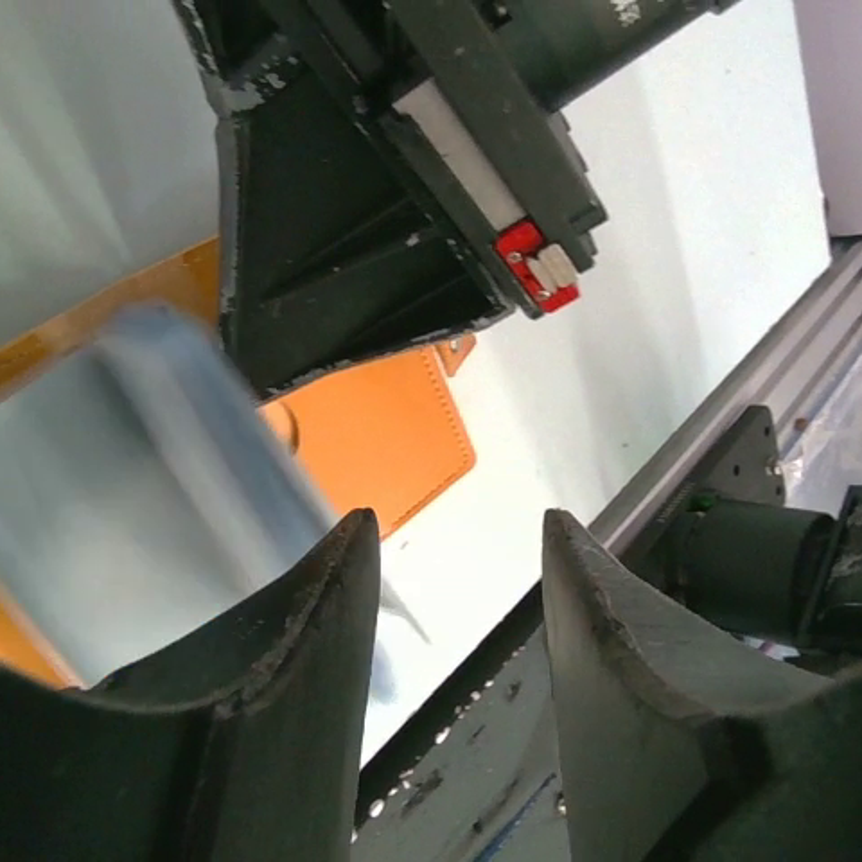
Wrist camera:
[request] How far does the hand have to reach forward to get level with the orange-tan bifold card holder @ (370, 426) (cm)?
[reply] For the fingertips to be even with the orange-tan bifold card holder @ (370, 426), the arm must advance 7.8 centimetres.
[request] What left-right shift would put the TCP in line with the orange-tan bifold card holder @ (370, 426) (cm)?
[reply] In the left-right direction, the orange-tan bifold card holder @ (370, 426) is displaced from the claw by 2.9 centimetres left.
